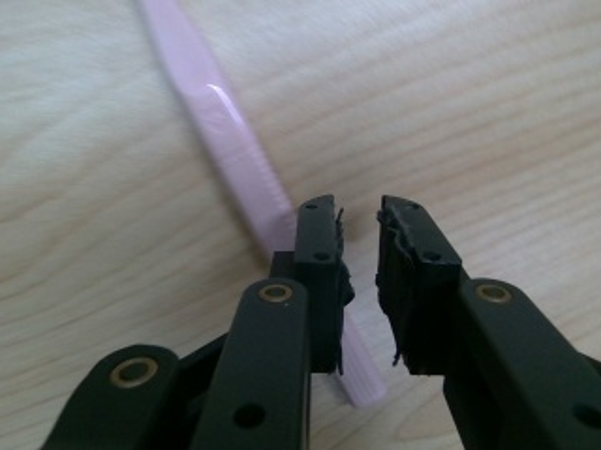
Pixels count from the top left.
> What's the depth to the thin pink plastic stick at (233, 149) (inches)?
I'd estimate 4.2 inches.
> More than 6.7 inches between the camera and the spot at pixel (83, 83)? Answer yes or no.
No.
> How long would a straight line from the spot at pixel (38, 216) to the spot at pixel (318, 122) be (inches)?
approx 2.9 inches
> Which is nearer to the camera, would you say: the spot at pixel (38, 216) or the spot at pixel (592, 302)?
The spot at pixel (38, 216), it seems.
> From the camera, how far is the spot at pixel (318, 122) (inches)?
4.3 inches or so.
> Find the depth of the spot at pixel (96, 240). (in inches)
About 4.2 inches.
